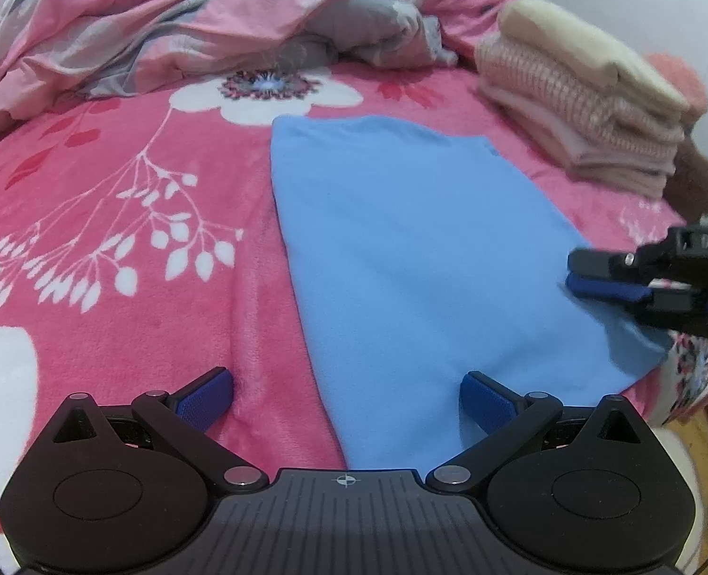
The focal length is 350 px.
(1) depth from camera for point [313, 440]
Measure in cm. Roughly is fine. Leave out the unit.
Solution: 14
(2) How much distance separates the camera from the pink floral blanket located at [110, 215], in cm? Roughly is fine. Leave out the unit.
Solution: 21
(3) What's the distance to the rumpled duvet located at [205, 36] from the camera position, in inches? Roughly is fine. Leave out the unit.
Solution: 14
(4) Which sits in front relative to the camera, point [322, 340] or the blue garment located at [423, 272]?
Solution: point [322, 340]
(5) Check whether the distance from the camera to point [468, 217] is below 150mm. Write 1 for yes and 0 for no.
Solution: 0
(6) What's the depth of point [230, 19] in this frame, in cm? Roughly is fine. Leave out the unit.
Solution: 37
